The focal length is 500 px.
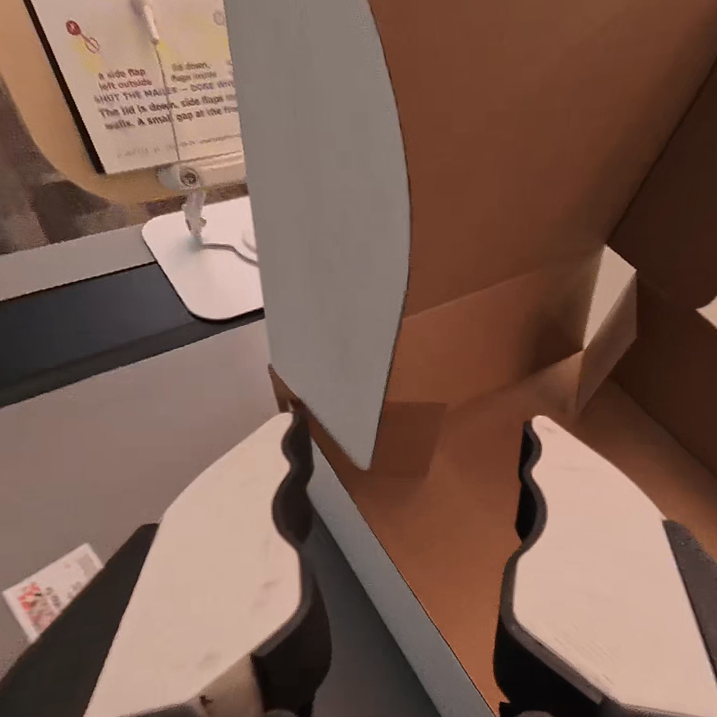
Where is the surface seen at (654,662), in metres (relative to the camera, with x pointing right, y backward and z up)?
(0.039, -0.055, -0.040)

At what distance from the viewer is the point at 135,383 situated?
438 mm

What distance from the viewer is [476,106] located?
0.26 meters

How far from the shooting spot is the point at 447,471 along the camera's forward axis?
0.38 metres

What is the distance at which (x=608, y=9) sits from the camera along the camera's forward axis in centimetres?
25.8

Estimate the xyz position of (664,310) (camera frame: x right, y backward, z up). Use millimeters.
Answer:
(250, -392, 34)

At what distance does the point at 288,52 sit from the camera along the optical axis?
161mm

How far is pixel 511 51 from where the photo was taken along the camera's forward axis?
0.816 feet

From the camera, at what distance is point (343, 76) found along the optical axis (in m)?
0.14

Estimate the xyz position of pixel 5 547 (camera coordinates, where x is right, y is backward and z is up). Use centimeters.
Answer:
(-22.5, -33.9, -12.9)

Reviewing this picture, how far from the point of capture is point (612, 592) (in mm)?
67

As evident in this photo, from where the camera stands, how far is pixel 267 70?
6.93 inches
